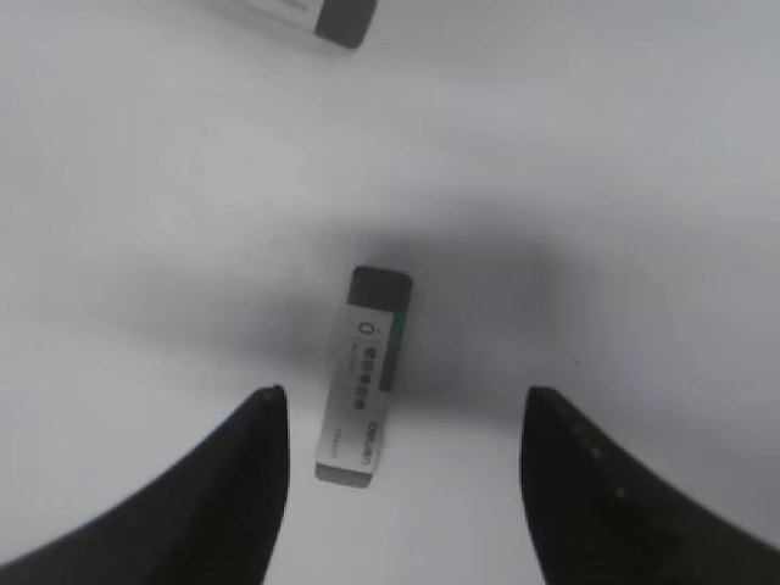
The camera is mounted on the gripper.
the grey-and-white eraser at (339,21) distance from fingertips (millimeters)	90
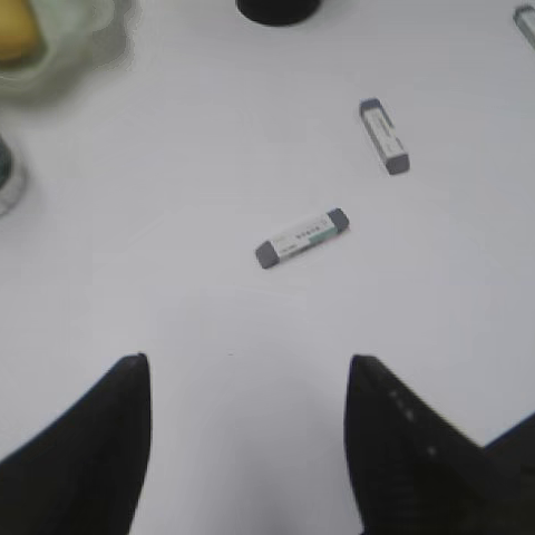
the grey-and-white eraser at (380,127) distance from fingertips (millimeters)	321
